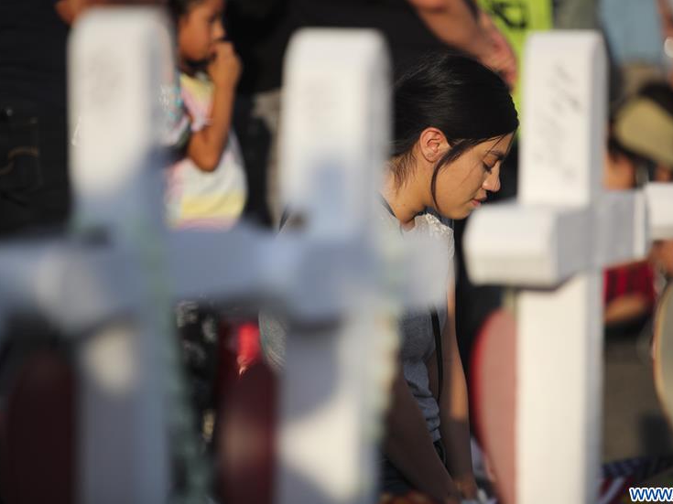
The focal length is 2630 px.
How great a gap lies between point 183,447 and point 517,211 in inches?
23.3

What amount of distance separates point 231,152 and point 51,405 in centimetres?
458

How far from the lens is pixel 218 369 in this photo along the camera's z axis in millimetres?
6324

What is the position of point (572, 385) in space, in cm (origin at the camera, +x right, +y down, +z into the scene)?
(27, 15, 300)

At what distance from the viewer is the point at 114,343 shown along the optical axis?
6.74 feet

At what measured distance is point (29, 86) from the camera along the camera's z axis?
232 inches

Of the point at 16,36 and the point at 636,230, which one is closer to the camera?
the point at 636,230

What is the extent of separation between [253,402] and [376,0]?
4.78 m

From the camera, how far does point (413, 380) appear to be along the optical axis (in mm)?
4793

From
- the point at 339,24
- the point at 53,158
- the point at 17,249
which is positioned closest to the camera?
the point at 17,249

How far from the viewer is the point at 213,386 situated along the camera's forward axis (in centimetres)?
633

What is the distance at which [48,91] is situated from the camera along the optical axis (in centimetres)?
589

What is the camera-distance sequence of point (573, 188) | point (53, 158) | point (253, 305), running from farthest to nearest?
point (53, 158), point (573, 188), point (253, 305)

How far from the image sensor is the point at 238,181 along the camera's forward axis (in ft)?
21.9

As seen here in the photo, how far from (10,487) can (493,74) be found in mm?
2925

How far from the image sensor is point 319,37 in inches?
88.2

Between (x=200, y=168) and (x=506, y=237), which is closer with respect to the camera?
(x=506, y=237)

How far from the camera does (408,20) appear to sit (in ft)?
23.2

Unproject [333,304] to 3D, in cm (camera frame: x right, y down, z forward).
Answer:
(0, 4, 223)

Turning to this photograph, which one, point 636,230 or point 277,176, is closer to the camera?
point 636,230

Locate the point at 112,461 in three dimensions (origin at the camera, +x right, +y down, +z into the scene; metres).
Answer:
(-0.18, 0.16, 2.07)

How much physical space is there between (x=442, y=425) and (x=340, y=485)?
109 inches

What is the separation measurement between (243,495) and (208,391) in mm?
4011
